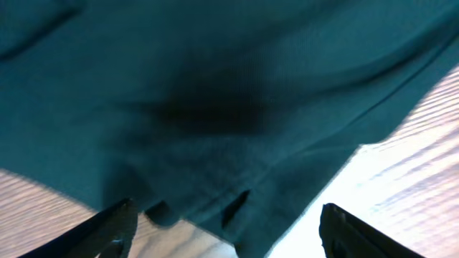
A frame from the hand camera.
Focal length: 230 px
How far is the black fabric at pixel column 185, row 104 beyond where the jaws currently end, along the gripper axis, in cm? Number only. 5.6
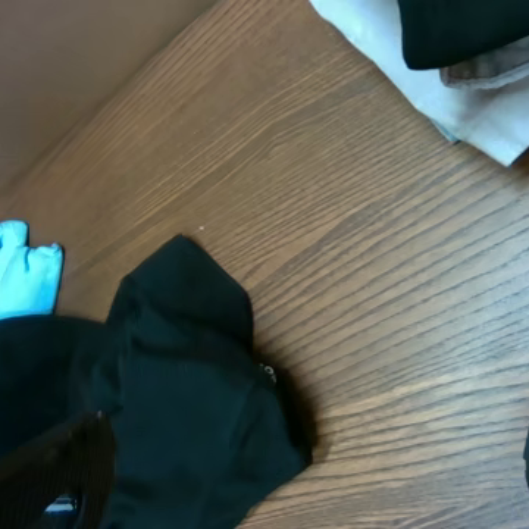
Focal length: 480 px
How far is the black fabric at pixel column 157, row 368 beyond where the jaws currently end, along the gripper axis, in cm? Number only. 21.1
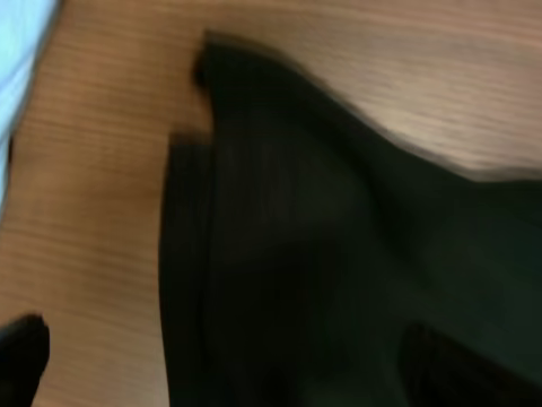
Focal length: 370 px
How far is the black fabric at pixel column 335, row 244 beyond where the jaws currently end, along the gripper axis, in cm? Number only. 6.7
